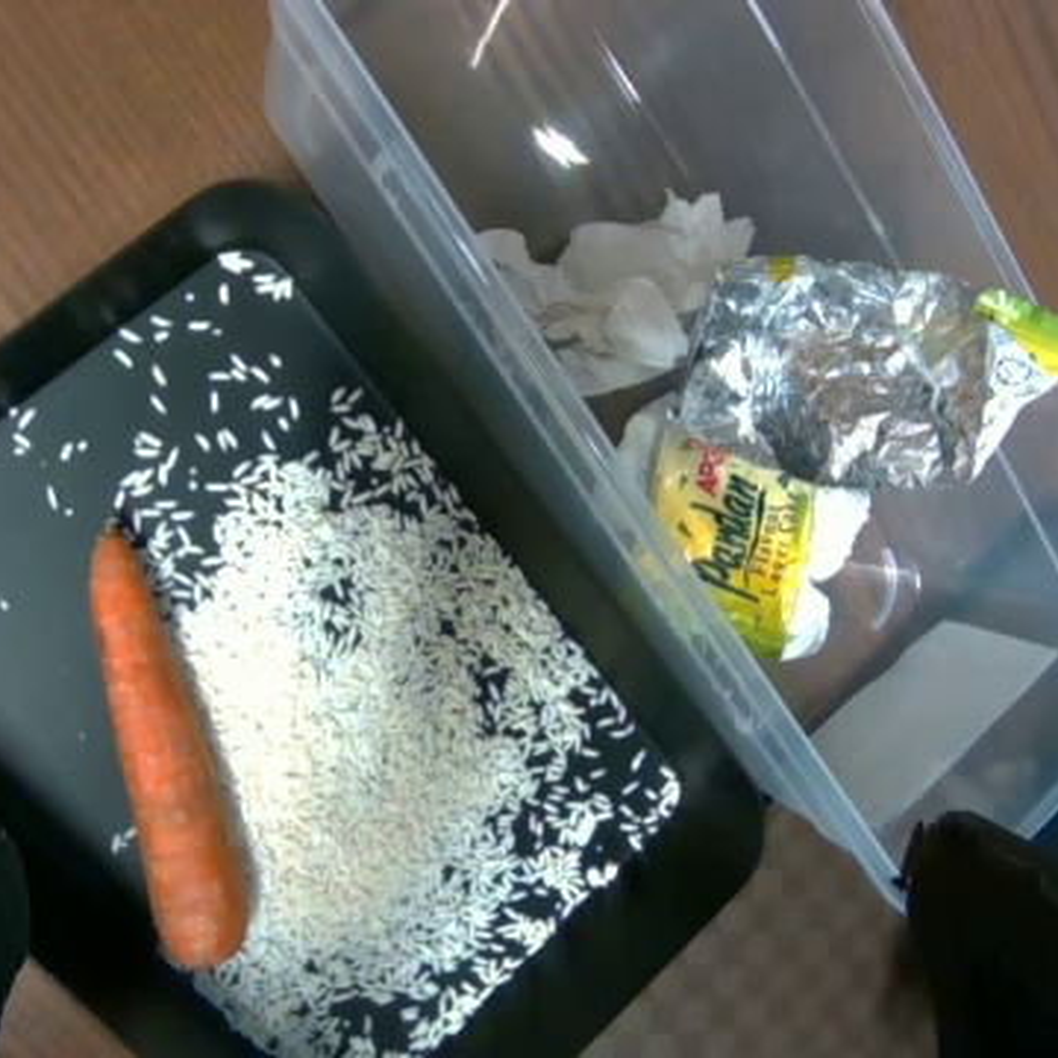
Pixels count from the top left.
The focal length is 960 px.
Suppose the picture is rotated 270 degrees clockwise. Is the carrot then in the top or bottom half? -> Bottom
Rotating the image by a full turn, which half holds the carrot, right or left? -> Left
